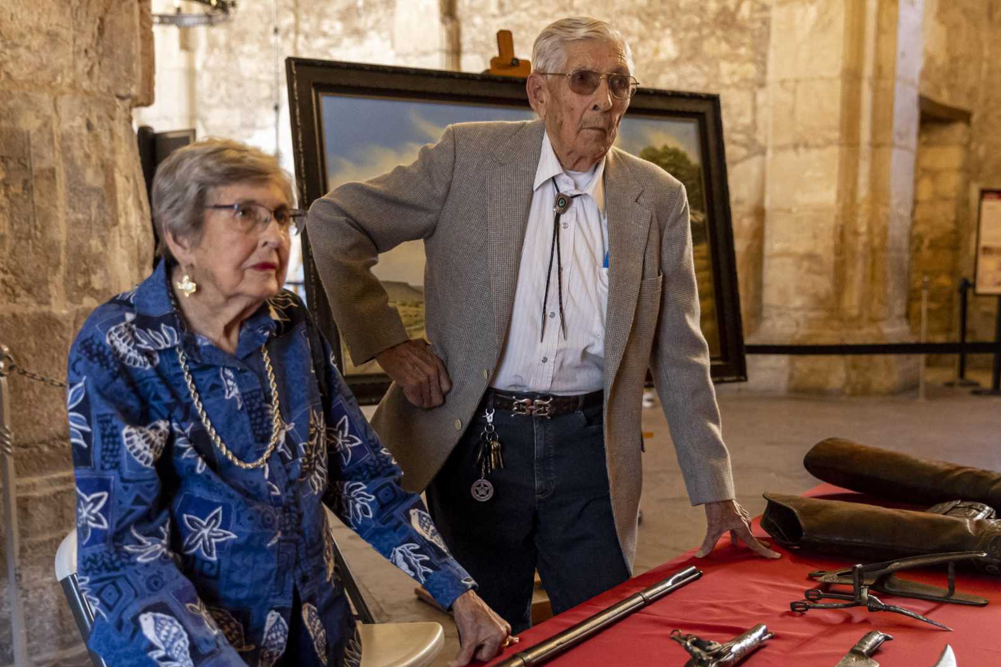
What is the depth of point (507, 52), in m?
4.191
